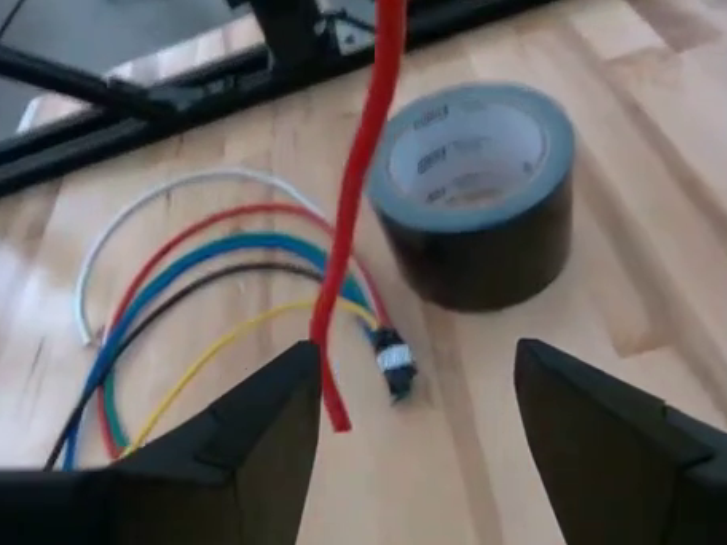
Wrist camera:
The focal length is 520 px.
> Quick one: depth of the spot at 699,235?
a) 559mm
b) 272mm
b) 272mm
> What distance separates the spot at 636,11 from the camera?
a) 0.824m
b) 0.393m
b) 0.393m
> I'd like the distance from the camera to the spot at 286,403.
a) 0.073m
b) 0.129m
a) 0.073m
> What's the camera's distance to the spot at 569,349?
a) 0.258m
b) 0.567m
a) 0.258m
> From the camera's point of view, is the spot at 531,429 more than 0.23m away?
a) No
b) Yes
a) No
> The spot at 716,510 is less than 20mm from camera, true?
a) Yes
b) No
b) No
